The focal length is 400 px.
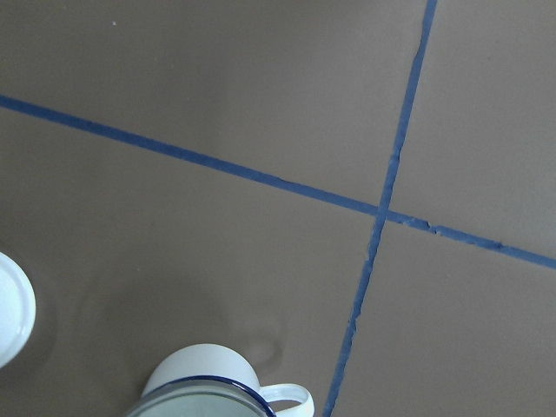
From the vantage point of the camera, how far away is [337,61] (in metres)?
0.384

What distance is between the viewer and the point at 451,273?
0.393 metres

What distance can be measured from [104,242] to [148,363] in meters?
0.111

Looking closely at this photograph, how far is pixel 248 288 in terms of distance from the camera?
362 mm

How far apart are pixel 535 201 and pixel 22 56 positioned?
500 millimetres

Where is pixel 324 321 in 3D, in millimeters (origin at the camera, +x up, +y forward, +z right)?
(-103, 372, 43)

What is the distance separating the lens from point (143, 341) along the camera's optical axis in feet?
1.139

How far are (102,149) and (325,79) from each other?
21.2 centimetres

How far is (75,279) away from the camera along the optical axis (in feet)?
1.118

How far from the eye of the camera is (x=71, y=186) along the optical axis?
0.343 m

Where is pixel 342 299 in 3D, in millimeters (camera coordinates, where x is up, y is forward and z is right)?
(-83, 375, 60)

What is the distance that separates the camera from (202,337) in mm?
355

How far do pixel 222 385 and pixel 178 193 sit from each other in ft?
0.557

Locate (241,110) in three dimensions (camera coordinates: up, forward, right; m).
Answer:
(0.091, 0.368, -0.034)

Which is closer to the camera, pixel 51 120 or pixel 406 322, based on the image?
pixel 51 120

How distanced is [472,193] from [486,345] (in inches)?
5.93

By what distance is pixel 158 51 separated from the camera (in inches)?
14.15

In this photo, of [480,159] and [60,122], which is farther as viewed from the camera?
[480,159]

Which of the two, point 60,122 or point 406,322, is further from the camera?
point 406,322

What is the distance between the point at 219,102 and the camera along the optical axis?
366 mm

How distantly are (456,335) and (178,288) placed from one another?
0.882ft
